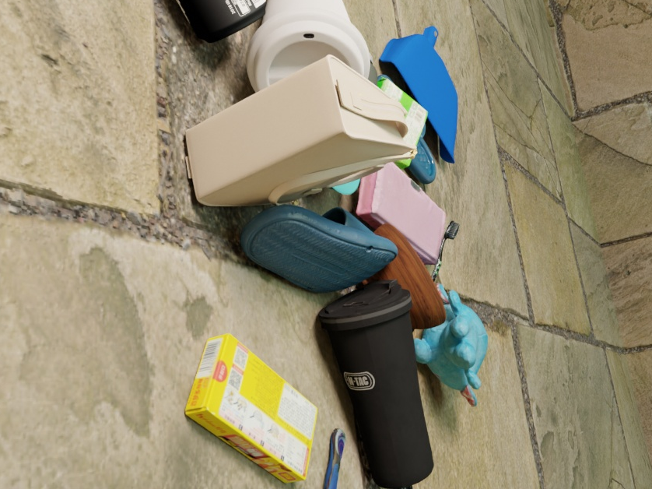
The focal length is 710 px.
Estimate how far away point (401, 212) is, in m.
0.992
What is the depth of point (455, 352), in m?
0.945
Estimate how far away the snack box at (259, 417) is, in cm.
65.6
